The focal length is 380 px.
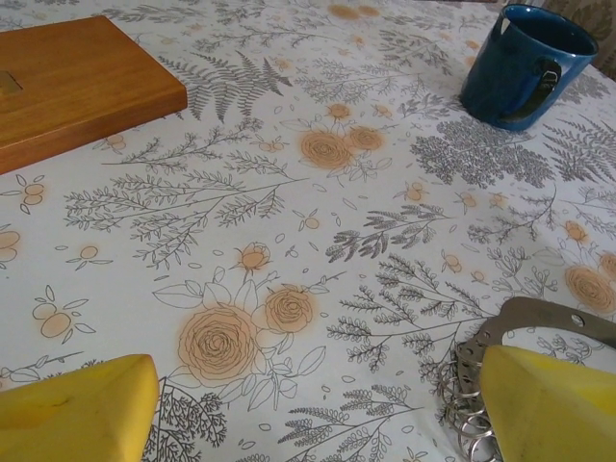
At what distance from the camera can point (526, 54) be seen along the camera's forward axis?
312 millimetres

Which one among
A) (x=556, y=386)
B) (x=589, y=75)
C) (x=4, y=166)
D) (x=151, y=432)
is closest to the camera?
(x=556, y=386)

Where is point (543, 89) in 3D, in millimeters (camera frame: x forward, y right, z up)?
(303, 190, 117)

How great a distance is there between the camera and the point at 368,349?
0.205 m

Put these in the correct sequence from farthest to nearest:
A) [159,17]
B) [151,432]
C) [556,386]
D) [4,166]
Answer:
[159,17]
[4,166]
[151,432]
[556,386]

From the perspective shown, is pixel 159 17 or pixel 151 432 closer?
pixel 151 432

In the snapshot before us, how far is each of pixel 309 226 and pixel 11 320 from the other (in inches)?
6.52

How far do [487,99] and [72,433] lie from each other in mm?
395

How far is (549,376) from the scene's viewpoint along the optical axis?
7.3 centimetres

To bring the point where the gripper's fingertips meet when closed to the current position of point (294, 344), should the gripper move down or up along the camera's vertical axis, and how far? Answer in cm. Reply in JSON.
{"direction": "down", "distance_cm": 2.5}

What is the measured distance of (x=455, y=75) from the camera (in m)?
0.424

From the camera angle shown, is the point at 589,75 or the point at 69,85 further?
the point at 589,75

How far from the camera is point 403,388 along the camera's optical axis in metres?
0.196

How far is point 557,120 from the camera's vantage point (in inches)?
16.15

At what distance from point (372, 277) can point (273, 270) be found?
2.45 inches

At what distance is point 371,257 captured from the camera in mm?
244

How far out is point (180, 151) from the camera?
26.6 centimetres

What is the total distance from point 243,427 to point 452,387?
4.42 inches

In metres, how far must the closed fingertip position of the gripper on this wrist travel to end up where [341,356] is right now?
0.112

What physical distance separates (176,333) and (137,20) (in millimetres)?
321

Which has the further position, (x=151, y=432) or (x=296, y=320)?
(x=296, y=320)

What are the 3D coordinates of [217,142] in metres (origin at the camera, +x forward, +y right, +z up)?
(0.279, -0.070, 0.066)

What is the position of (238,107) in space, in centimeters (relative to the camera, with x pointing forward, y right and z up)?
(30.9, -6.0, 10.3)

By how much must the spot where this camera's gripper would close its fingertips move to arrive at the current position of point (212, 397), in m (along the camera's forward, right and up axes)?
(0.082, -0.048, -0.043)

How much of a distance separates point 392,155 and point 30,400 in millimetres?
286

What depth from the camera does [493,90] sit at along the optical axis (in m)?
0.348

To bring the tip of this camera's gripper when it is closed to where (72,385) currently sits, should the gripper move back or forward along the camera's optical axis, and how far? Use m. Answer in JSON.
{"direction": "back", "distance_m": 0.019}
